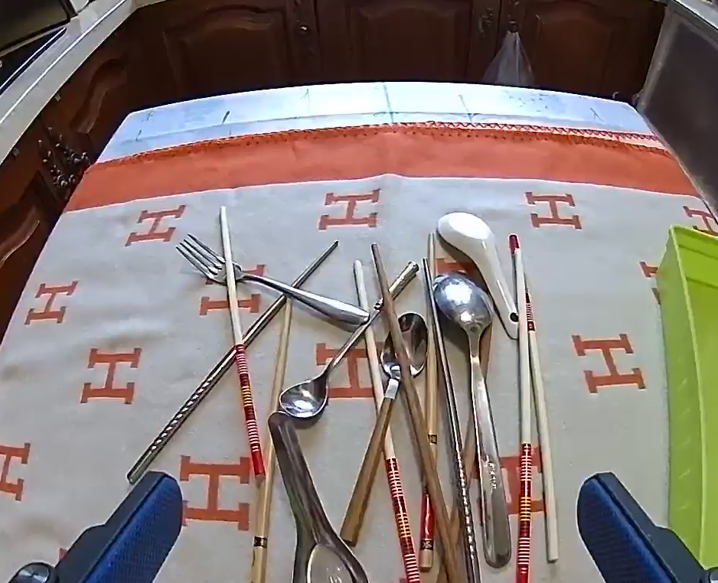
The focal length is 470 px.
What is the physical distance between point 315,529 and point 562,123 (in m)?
0.476

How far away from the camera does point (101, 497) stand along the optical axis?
0.796 feet

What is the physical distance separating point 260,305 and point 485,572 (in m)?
0.226

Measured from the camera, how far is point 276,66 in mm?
879

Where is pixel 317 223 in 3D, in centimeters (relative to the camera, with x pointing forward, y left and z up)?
(37.5, 3.3, 5.5)

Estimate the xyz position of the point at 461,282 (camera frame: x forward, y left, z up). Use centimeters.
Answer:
(31.7, -7.0, 0.7)

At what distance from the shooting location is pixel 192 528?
0.760ft

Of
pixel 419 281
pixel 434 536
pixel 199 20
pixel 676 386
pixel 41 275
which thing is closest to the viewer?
pixel 434 536

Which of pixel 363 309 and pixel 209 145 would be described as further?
pixel 209 145

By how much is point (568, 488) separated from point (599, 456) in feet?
0.100

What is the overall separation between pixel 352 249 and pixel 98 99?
605mm

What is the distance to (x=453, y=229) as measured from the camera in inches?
13.59

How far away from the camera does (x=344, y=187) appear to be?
15.78 inches

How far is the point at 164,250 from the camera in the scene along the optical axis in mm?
370

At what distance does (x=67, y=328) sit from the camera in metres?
0.326

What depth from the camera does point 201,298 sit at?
0.335 metres

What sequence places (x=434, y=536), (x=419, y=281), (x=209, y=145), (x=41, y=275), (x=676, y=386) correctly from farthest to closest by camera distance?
1. (x=209, y=145)
2. (x=41, y=275)
3. (x=419, y=281)
4. (x=676, y=386)
5. (x=434, y=536)

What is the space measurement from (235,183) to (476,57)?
711 millimetres

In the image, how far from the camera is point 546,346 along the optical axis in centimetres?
29.5

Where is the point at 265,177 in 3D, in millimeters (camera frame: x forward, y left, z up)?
(417, 85, 105)

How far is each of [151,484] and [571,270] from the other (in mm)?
324

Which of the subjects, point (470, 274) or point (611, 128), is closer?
point (470, 274)

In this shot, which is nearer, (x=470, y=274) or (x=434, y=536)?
(x=434, y=536)
